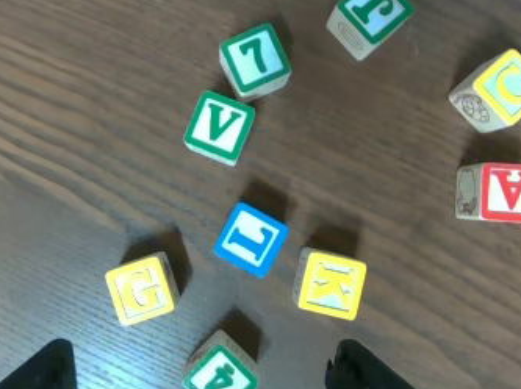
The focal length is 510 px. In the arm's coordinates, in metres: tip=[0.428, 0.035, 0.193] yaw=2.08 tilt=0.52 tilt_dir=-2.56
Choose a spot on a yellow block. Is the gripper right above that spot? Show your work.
Yellow block: at (140, 281)
Going straight down, the gripper lands at: (208, 269)
Offset right in the picture ≈ -0.036 m
Offset up in the picture ≈ -0.004 m
Picture right, in the arm's axes = (cos(yaw), sin(yaw)) = (cos(2.08), sin(2.08)) = (-0.487, 0.873)
Picture up, in the arm's axes = (-sin(yaw), cos(yaw)) = (-0.873, -0.487)
Move = offset right × picture right + offset up × picture up = -0.036 × (-0.487, 0.873) + (-0.004) × (-0.873, -0.487) = (0.021, -0.029) m
Goal = tip + move = (0.428, 0.035) + (0.021, -0.029) = (0.449, 0.006) m
Distance to move = √(0.021² + (-0.029)²) = 0.036 m
Lined up (within 0.02 m)? 0.036 ≥ 0.02, so no
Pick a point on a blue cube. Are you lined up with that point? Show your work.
Blue cube: at (251, 241)
Going straight down, the gripper lands at: (208, 269)
Offset right in the picture ≈ 0.023 m
Offset up in the picture ≈ 0.018 m
Picture right, in the arm's axes = (cos(yaw), sin(yaw)) = (cos(2.08), sin(2.08)) = (-0.487, 0.873)
Picture up, in the arm's axes = (-sin(yaw), cos(yaw)) = (-0.873, -0.487)
Move = offset right × picture right + offset up × picture up = 0.023 × (-0.487, 0.873) + 0.018 × (-0.873, -0.487) = (-0.027, 0.011) m
Goal = tip + move = (0.428, 0.035) + (-0.027, 0.011) = (0.401, 0.046) m
Distance to move = √((-0.027)² + 0.011²) = 0.029 m
Lined up (within 0.02 m)? 0.029 ≥ 0.02, so no
